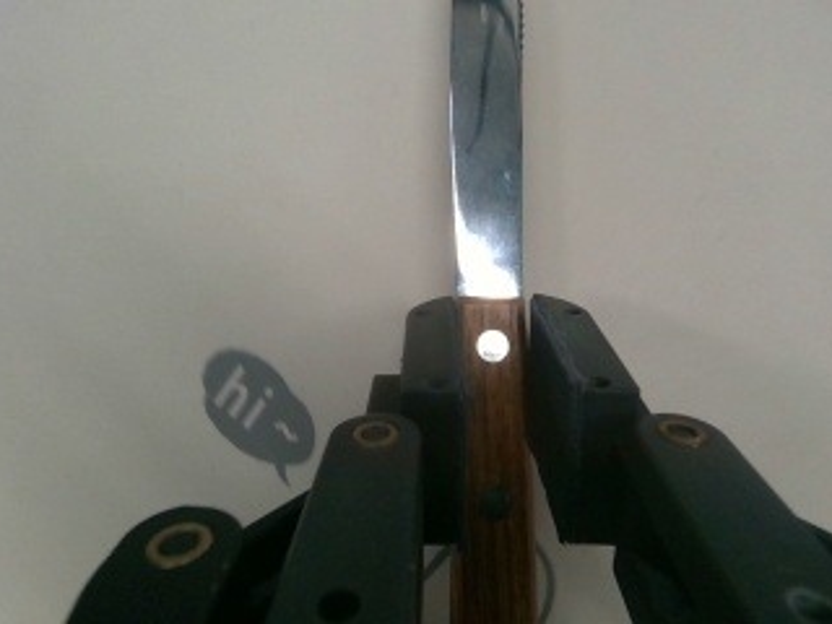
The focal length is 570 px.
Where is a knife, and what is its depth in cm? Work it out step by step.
Location: (492, 560)
Edges: (462, 312), (524, 311)
Span in the image = sqrt((524 - 462)**2 + (312 - 311)**2) = 62 px
Real span ~ 1.0 cm
Depth = focal length * real span / span in the image = 570 * 1.0 / 62 = 9.2 cm
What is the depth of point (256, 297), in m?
0.133
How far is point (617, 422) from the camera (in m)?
0.073
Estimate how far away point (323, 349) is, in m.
0.129
